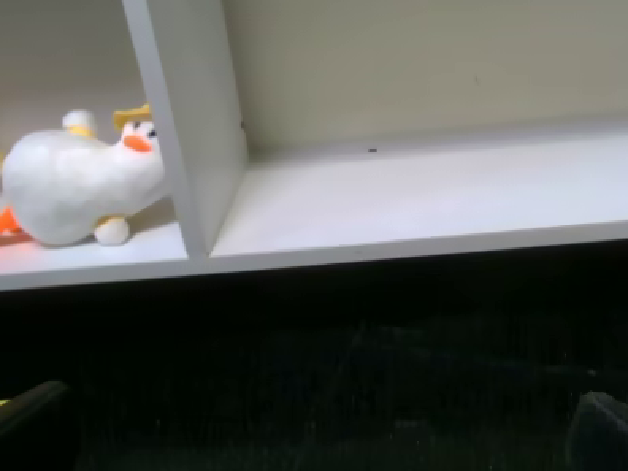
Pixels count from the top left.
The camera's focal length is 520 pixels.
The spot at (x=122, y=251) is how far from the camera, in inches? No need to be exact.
About 13 inches

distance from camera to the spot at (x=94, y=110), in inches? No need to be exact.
About 17 inches

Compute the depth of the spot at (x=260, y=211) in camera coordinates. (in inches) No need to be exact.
About 14 inches

